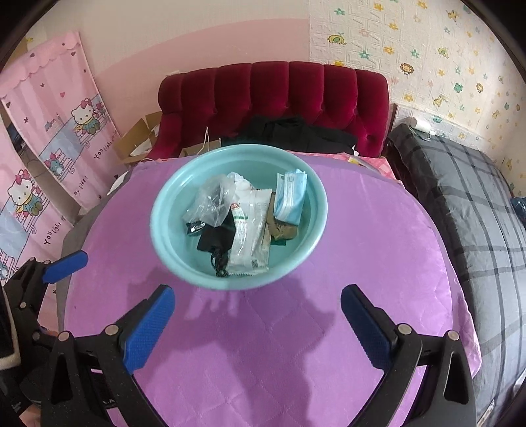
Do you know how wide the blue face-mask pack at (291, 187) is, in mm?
44 millimetres

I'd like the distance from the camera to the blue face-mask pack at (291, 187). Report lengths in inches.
11.5 inches

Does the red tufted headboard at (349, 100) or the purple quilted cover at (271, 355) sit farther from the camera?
the red tufted headboard

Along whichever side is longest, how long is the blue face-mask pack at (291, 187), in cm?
7.9 centimetres

